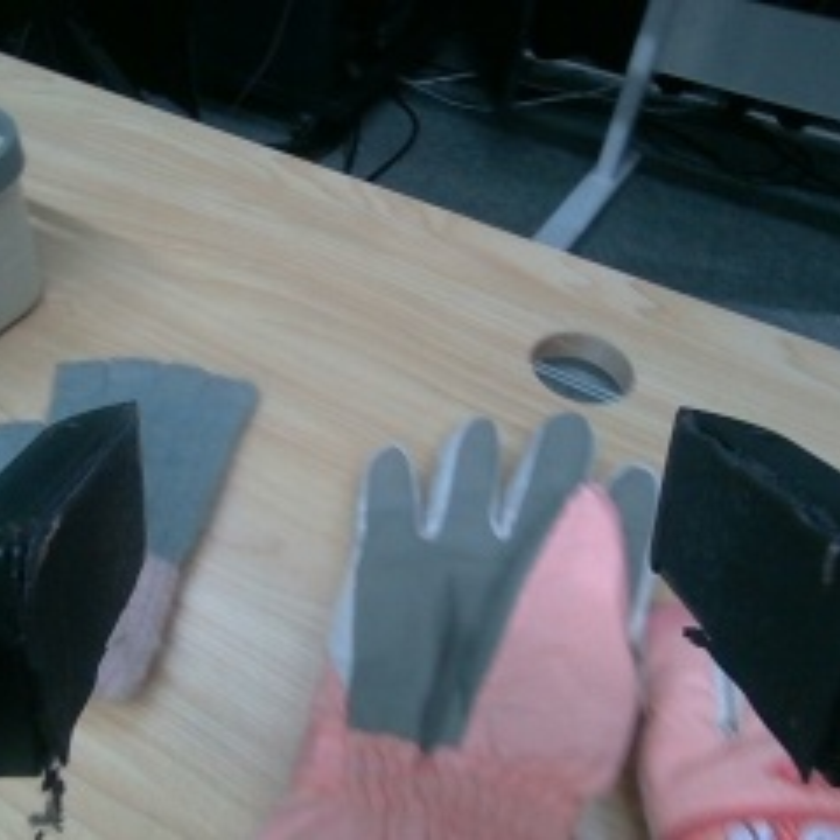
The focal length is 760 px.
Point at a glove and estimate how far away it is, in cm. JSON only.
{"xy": [470, 708], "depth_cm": 21.8}
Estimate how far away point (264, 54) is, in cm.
140.8
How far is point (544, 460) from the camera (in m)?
0.292
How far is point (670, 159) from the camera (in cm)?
167.1
